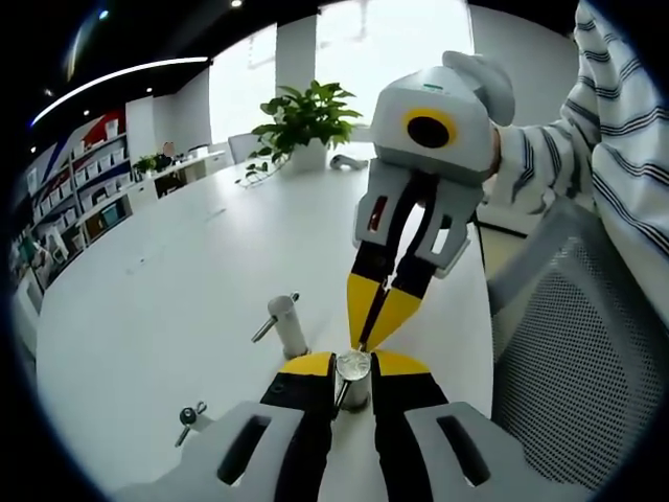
lens-to-point at (534, 247) distance: 196 mm
the point at (342, 370) camera depth: 113 mm
the point at (379, 263) camera distance: 136 mm
the point at (192, 265)-the point at (464, 316) closer to camera: the point at (464, 316)
the point at (192, 307) depth (from camera): 224 mm
